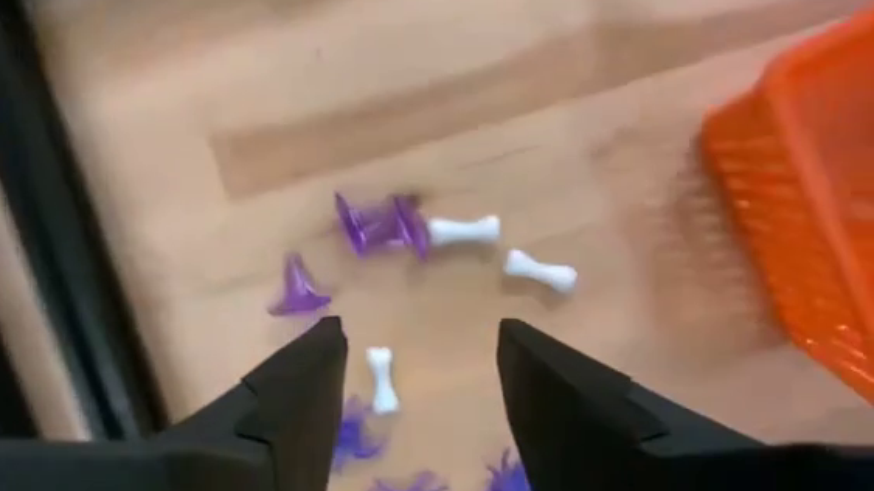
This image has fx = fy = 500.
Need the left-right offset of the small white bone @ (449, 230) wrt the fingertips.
Measured left/right from the fingertips, the small white bone @ (449, 230) sits 14mm to the right.

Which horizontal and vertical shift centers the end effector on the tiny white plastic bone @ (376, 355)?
Depth aside, aligning with the tiny white plastic bone @ (376, 355) needs a move of 12mm to the left and 42mm down.

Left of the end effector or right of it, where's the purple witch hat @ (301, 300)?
Relative to the gripper, the purple witch hat @ (301, 300) is on the left.

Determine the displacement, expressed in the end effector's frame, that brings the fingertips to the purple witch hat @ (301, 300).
Measured from the fingertips in the gripper's frame, the purple witch hat @ (301, 300) lies 40mm to the left, 23mm down and 73mm forward.

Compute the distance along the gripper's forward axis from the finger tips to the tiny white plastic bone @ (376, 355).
The gripper's remaining advance to be level with the tiny white plastic bone @ (376, 355) is 66mm.

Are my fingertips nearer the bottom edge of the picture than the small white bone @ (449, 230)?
Yes.

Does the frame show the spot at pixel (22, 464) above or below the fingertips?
The spot at pixel (22, 464) appears below the fingertips in the frame.

